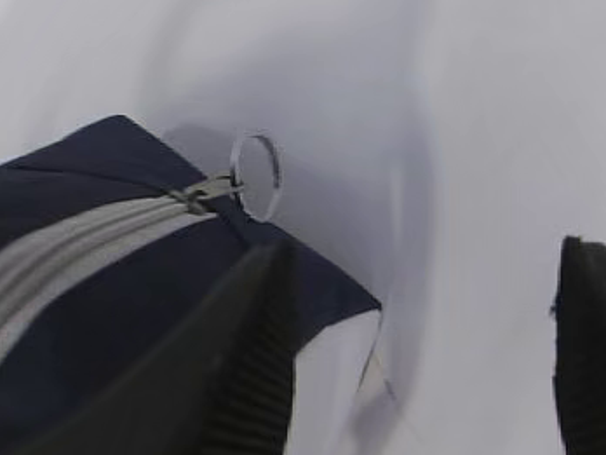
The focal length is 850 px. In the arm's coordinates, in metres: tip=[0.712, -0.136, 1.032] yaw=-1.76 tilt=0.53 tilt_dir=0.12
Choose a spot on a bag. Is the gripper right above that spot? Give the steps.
Bag: at (129, 415)
Going straight down, the gripper lands at: (506, 227)
Error right in the picture ≈ -0.020 m
Error up in the picture ≈ -0.004 m
Picture right, in the arm's axes = (cos(yaw), sin(yaw)) = (cos(-1.76), sin(-1.76)) = (-0.188, -0.982)
Picture up, in the arm's axes = (-sin(yaw), cos(yaw)) = (0.982, -0.188)
Move = error right · picture right + error up · picture up = -0.020 · (-0.188, -0.982) + (-0.004) · (0.982, -0.188) = (0.000, 0.020) m
Target = tip + move = (0.712, -0.136) + (0.000, 0.020) = (0.712, -0.116) m
Distance to move = √(0.000² + 0.020²) = 0.02000 m
Lined up (within 0.02 m)? 0.02000 ≥ 0.02, so no
